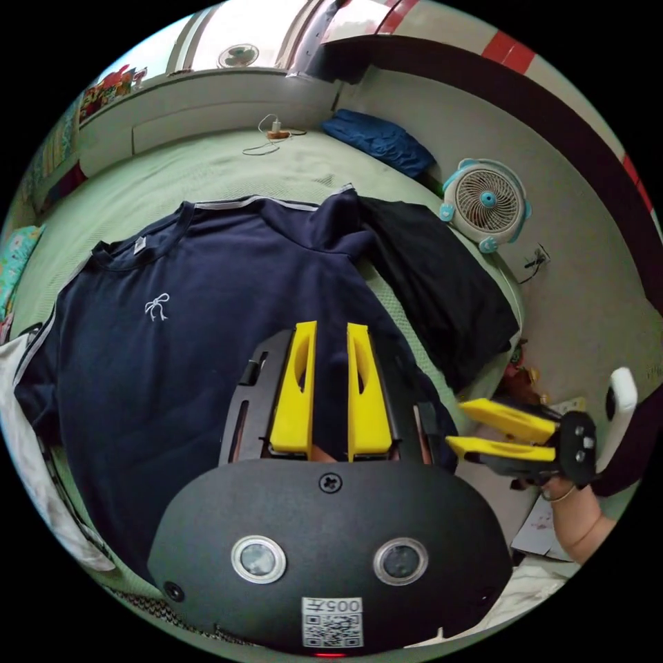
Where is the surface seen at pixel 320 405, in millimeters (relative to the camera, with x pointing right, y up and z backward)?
(-15, -71, -192)

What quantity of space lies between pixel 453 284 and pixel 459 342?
4.37 inches

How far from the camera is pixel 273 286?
9.22 inches

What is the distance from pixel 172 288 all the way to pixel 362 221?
0.310m

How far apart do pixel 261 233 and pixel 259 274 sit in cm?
8.8

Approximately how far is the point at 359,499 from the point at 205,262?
303mm

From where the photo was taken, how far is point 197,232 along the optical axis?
240 millimetres

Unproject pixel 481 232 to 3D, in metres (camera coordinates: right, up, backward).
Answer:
(0.481, 0.338, -0.470)

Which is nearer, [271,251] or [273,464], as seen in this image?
[273,464]

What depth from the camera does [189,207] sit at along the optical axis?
233 millimetres

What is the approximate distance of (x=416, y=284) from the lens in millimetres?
259

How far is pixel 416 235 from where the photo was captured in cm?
31.6

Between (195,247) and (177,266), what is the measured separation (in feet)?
0.134

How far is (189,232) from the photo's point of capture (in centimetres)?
23.5

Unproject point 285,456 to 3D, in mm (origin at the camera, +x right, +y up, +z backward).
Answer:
(-18, -43, -62)

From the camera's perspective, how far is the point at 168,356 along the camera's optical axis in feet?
0.558

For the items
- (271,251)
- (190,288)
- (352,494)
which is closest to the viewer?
(352,494)

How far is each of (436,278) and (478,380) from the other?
20.0 centimetres

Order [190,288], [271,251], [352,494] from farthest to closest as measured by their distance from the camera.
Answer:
1. [271,251]
2. [190,288]
3. [352,494]

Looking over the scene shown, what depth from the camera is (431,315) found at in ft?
0.795

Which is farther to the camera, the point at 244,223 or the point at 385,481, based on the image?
the point at 244,223

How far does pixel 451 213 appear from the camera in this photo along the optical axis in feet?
1.614
